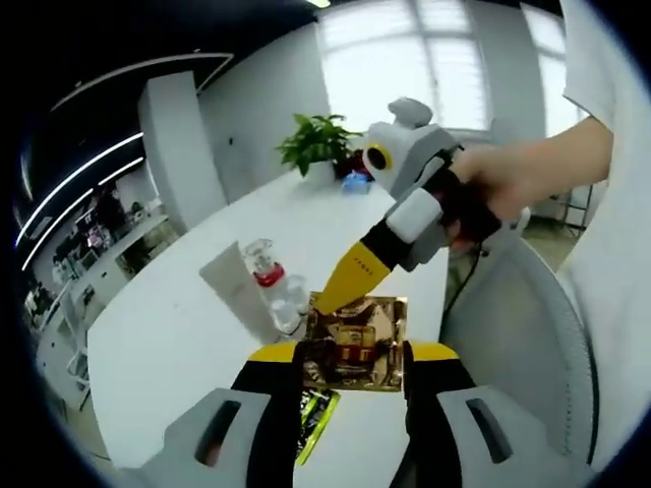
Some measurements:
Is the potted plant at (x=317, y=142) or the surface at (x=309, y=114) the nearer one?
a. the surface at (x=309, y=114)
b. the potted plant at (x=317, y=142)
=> b
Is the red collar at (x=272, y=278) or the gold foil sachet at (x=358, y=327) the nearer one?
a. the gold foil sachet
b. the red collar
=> a
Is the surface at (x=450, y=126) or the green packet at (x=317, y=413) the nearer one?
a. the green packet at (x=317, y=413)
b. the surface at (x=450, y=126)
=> a
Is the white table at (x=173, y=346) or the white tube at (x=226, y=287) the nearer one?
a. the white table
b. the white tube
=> b
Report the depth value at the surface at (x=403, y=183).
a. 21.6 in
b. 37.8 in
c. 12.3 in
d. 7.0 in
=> d
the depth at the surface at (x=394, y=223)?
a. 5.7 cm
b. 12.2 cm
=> b
